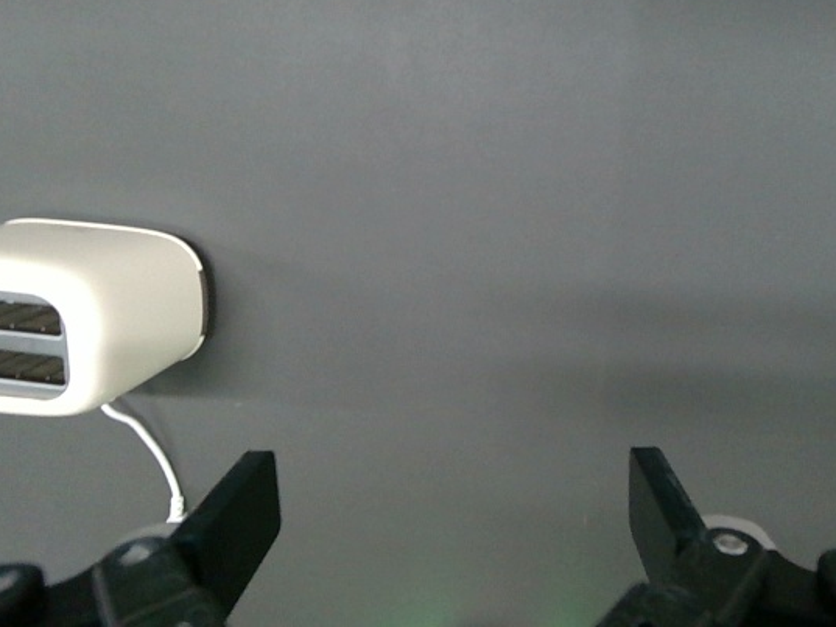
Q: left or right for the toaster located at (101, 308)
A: left
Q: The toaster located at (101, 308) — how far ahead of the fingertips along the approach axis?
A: about 31.0 centimeters
